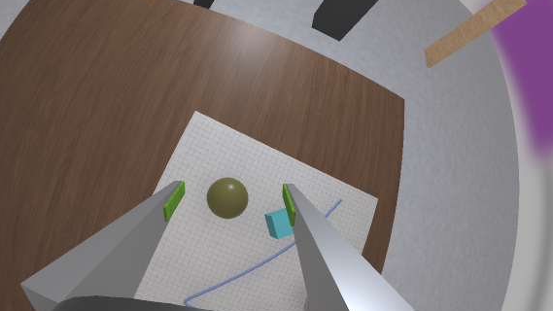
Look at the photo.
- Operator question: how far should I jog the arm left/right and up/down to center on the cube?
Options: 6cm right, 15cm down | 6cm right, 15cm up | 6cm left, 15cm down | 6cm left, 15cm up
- 6cm right, 15cm down
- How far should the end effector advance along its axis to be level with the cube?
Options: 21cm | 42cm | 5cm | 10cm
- 21cm
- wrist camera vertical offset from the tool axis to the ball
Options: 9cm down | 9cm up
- 9cm down
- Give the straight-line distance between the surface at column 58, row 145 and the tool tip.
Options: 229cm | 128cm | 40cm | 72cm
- 40cm
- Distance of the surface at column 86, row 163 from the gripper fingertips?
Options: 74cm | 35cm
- 35cm
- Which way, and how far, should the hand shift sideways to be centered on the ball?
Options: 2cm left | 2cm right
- 2cm left
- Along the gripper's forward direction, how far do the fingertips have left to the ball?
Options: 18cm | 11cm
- 18cm
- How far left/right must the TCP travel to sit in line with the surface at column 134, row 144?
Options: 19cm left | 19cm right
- 19cm left
